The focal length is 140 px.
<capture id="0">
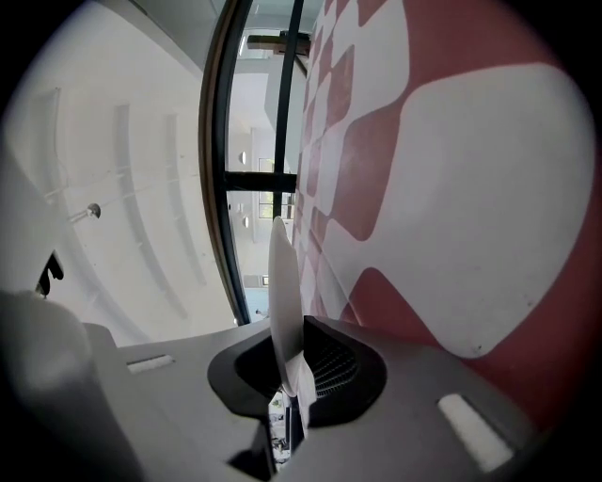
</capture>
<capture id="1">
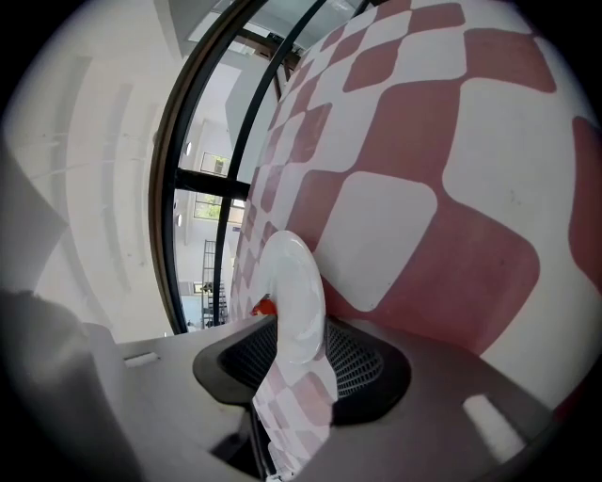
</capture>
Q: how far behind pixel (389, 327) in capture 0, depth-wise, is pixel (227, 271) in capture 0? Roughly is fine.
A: 19 inches
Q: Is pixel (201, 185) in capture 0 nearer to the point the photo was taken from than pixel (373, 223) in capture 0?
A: nope
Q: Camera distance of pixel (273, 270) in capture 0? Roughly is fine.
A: 3 inches
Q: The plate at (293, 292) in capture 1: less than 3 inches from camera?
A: nope
